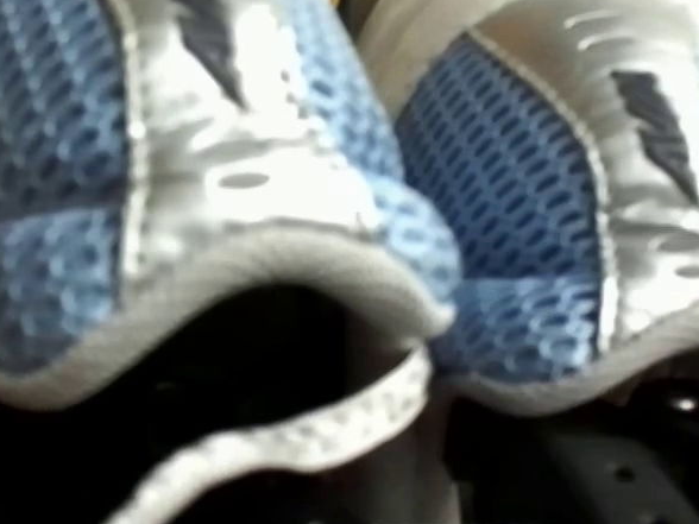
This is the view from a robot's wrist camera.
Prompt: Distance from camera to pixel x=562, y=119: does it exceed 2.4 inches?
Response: yes

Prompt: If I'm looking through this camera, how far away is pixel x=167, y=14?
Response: 4.0 inches

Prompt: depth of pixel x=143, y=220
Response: 3.5 inches

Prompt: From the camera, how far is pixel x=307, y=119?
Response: 4.0 inches

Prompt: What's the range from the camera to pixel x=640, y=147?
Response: 5.0 inches

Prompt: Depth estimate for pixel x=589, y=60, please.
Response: 5.3 inches

